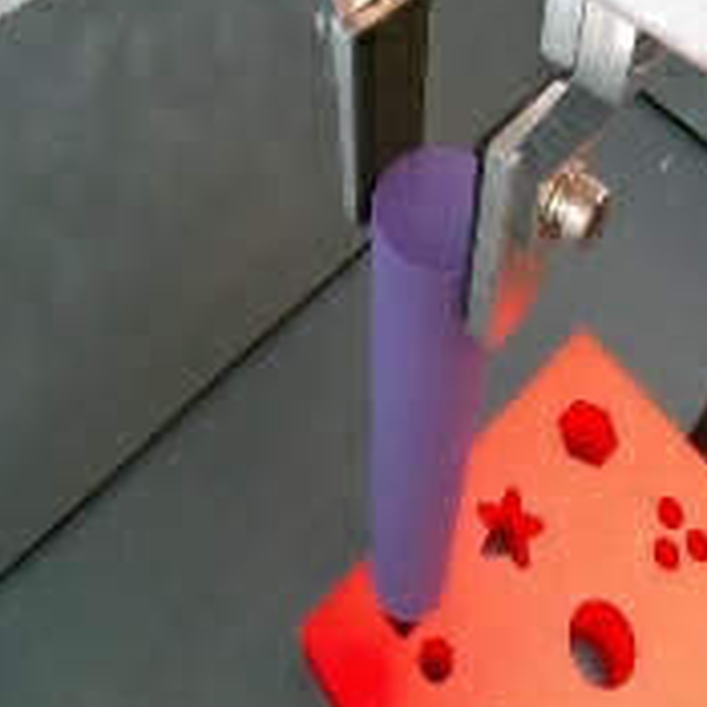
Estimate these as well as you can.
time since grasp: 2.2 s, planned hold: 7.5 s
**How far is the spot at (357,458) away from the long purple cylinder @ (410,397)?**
0.252 m

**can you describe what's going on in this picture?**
a metal gripper is holding a tall purple cylinder upright over a red-orange board. the board has holes in different shapes, like a star, a hexagon and some rounds. it all sits on a dark grey surface.

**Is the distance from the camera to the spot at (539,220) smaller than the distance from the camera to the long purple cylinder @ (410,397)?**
yes

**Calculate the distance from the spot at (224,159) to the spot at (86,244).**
0.099 m

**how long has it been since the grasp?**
2.2 s

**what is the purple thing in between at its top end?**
its top end is between the two metal gripper fingers.

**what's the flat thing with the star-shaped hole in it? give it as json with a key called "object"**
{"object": "board with shaped holes"}

